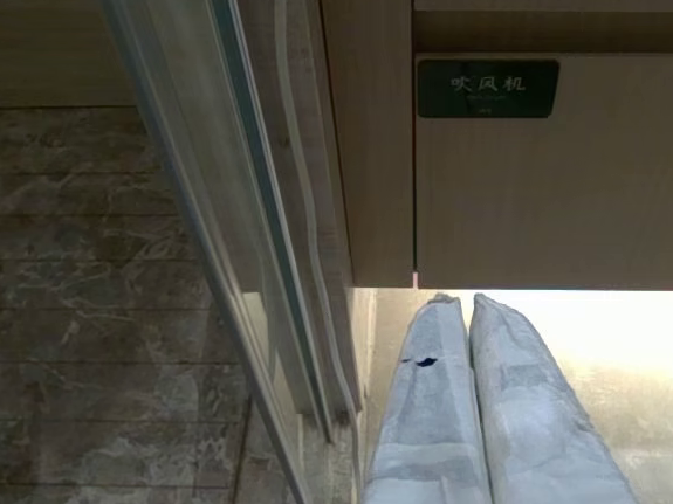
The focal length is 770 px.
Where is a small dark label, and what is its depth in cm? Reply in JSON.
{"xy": [468, 87], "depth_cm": 51.1}
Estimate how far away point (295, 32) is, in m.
0.430
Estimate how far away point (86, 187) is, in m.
1.006
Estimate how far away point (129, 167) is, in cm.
102.4
